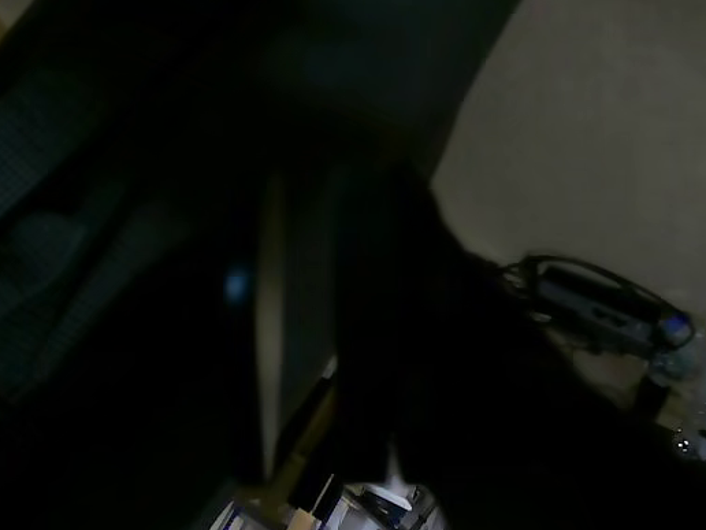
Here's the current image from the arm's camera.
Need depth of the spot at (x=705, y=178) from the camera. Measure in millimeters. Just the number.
1395
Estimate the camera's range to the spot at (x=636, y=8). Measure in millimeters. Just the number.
1149
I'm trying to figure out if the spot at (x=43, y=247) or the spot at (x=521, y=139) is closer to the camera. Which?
spot at (x=43, y=247)
